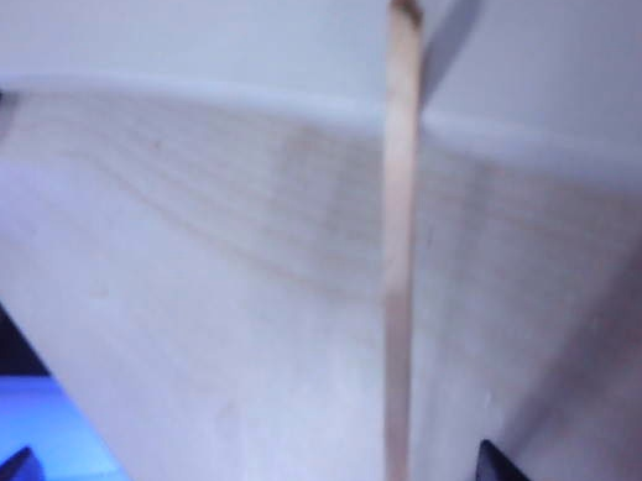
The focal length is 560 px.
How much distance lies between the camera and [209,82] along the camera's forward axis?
0.164 meters

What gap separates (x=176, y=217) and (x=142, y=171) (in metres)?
0.045

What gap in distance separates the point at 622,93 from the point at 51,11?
267mm

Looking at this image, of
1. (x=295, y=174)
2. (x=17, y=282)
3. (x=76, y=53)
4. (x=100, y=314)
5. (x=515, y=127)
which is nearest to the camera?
(x=515, y=127)

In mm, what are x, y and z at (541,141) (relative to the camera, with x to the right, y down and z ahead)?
(37, -17, 96)

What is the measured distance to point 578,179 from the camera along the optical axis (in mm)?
143

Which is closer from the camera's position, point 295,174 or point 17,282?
point 295,174

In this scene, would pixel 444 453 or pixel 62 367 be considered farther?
pixel 62 367

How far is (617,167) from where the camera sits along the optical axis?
0.292ft

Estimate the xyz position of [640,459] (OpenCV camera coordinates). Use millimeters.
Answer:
(67, 46, 121)

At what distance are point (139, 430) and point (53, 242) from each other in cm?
15.0

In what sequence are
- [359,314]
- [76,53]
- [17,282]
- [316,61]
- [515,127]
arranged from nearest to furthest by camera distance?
[515,127] < [316,61] < [359,314] < [76,53] < [17,282]

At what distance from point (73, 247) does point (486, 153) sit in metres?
0.249

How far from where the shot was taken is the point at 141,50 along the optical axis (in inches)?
7.72

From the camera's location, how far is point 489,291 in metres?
0.152

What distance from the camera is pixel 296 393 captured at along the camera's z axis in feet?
0.619

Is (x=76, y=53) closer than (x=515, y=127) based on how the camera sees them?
No

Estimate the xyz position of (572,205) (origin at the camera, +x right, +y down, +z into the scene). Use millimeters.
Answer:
(63, -9, 142)

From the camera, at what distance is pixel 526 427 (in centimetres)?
13.8

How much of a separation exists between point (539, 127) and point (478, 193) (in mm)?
67

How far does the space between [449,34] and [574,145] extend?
0.035m

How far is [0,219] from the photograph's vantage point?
1.334 feet

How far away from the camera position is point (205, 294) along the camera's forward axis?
0.232m
